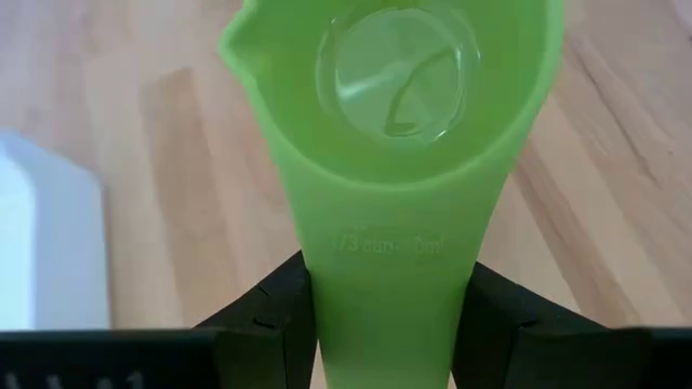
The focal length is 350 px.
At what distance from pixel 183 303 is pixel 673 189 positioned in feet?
1.012

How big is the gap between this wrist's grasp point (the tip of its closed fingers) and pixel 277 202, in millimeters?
145

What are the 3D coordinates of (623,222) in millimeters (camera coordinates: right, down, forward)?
(157, 14, 198)

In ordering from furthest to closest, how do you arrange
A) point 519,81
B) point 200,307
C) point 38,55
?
1. point 38,55
2. point 200,307
3. point 519,81

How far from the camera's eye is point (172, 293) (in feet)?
0.782

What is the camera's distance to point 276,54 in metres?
0.079

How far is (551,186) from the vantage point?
0.210 m

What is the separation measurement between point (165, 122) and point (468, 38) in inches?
10.14

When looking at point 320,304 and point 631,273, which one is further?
point 631,273

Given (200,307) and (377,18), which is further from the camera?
(200,307)

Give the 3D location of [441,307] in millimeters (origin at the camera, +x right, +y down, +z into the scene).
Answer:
(22, 26, 83)

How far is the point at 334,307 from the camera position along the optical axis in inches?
3.41

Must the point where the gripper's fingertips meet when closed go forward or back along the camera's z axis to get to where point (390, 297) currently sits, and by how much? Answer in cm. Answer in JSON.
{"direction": "back", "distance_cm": 2.7}

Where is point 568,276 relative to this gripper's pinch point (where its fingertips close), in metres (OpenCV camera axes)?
(0.113, 0.025, 0.086)

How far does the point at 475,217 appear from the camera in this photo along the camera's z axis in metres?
0.077

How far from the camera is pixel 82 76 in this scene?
0.305m

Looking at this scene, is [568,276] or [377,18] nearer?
[377,18]

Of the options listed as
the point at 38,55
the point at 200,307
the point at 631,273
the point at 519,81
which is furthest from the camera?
the point at 38,55

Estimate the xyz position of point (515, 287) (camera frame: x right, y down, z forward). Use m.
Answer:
(0.034, 0.019, 0.072)

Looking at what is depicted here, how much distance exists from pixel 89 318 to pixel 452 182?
248mm

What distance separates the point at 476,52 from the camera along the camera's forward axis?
3.48 inches

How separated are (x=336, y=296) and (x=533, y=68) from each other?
0.221 ft

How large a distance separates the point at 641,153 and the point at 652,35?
83mm

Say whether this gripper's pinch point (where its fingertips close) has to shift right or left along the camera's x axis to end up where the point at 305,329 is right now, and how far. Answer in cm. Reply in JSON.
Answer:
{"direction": "left", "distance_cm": 1.9}

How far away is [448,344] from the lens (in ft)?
0.284

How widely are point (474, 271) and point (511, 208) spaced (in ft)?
0.488

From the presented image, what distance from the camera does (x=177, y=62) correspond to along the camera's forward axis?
0.289m
